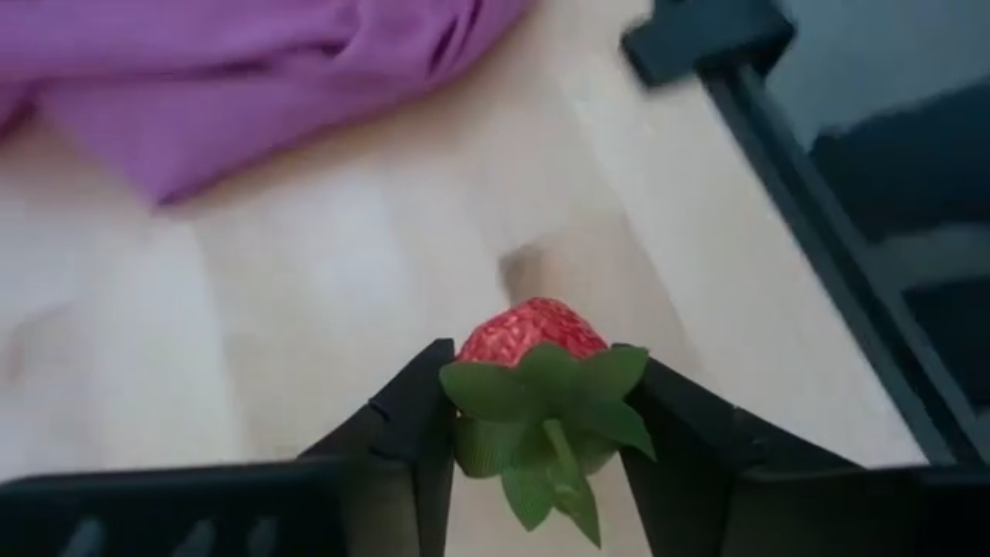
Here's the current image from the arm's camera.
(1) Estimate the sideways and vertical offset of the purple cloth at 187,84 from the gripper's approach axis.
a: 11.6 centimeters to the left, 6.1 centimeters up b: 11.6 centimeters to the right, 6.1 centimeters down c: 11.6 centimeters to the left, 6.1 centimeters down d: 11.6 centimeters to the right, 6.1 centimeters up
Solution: a
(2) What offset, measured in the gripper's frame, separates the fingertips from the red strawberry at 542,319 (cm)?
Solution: 0.2 centimeters to the left, 1.6 centimeters up, 0.8 centimeters back
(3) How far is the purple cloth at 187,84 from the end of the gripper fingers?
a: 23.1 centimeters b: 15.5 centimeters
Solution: b
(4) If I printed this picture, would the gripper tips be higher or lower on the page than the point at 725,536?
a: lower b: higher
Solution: b
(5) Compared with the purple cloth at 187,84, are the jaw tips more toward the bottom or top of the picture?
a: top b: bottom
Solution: b
